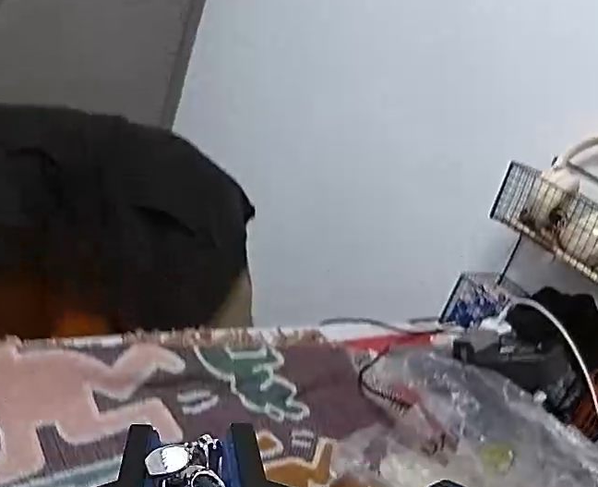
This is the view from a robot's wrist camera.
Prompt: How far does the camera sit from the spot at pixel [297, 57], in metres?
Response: 1.389

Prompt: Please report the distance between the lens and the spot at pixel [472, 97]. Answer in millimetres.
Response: 1028

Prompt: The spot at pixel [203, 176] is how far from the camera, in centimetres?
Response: 75.9

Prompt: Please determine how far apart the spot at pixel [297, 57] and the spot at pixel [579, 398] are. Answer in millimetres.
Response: 1033

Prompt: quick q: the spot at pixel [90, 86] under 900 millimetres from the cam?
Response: No.

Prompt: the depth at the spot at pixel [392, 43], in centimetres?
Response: 116.9

